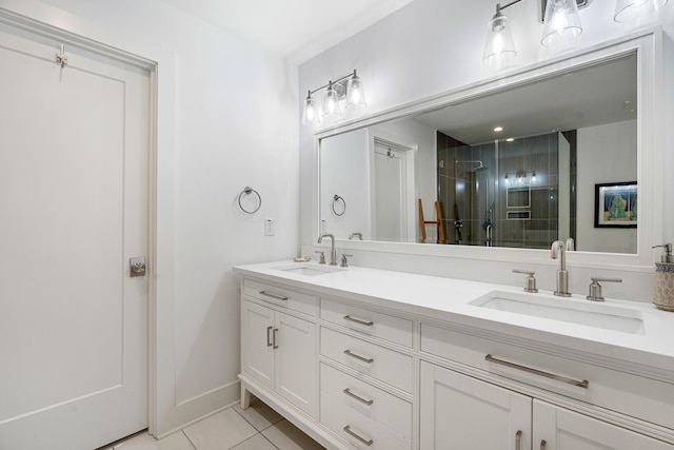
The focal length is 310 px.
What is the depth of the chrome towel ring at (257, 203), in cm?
217.7
